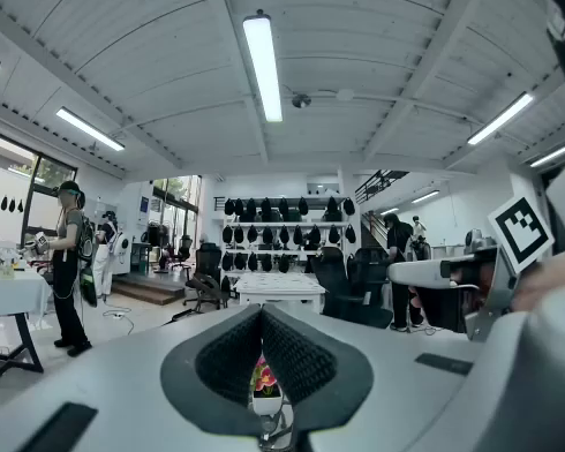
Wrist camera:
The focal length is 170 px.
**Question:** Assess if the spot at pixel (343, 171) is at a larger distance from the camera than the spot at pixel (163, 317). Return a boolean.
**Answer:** true

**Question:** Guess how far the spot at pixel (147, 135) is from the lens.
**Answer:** about 2.2 meters

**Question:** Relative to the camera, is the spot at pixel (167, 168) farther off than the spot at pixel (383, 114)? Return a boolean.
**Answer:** true

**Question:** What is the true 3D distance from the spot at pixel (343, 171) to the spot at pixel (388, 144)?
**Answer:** about 1.0 meters

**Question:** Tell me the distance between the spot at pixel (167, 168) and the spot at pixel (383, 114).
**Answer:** about 4.3 meters

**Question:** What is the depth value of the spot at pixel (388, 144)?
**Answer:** about 2.8 meters

